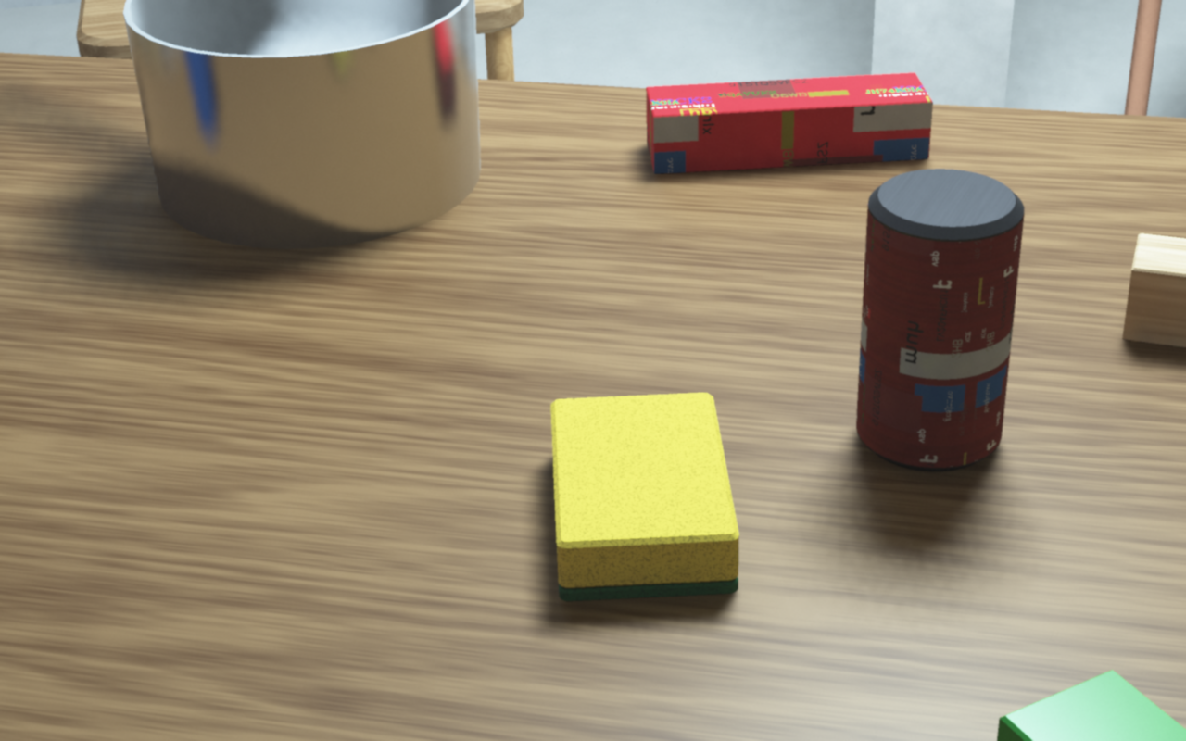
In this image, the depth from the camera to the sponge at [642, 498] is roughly 0.759 m.
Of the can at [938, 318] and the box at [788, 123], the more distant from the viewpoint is the box.
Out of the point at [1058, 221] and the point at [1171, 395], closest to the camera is the point at [1171, 395].
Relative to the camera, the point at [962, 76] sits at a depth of 2.393 m.
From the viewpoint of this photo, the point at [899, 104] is 1.092 m away.
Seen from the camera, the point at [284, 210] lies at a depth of 1.019 m.
